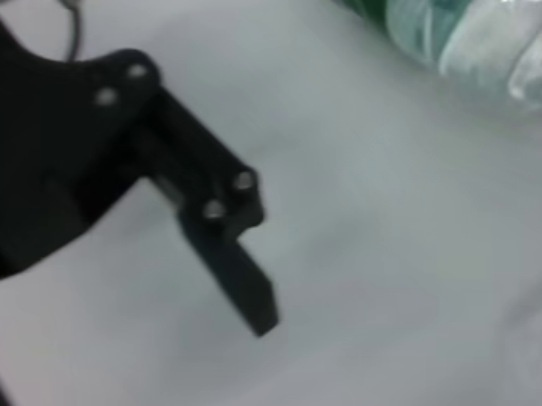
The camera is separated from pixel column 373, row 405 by 29 centimeters.
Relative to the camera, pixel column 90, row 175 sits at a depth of 22 centimeters.
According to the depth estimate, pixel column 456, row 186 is 32 centimeters from the camera.
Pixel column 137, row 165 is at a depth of 24 centimeters.
